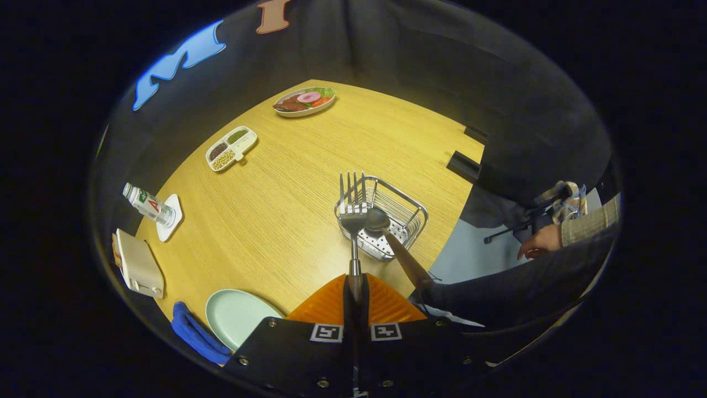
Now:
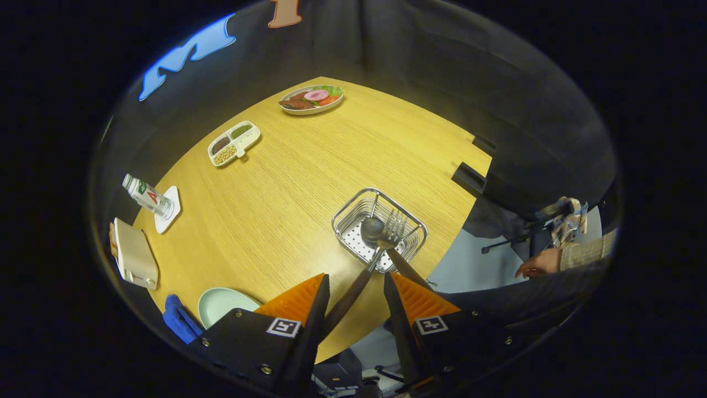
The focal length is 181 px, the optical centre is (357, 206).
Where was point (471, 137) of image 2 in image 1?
[463, 127]
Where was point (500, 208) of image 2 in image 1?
[499, 198]
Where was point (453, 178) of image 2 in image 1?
[448, 166]
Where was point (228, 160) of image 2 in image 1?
[227, 164]
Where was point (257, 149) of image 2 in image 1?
[255, 152]
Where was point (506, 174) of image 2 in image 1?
[500, 163]
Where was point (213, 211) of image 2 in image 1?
[215, 214]
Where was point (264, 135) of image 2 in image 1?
[260, 138]
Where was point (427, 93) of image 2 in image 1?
[416, 89]
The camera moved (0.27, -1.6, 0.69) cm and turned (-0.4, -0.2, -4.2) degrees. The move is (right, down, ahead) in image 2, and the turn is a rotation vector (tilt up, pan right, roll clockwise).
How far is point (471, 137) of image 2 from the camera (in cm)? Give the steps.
Match in image 1: (463, 127)
Lens distortion: too large to triangulate
Estimated depth ≈ 38.5 cm
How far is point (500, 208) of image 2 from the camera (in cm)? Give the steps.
Match in image 1: (499, 198)
Lens distortion: too large to triangulate
Estimated depth ≈ 107.5 cm
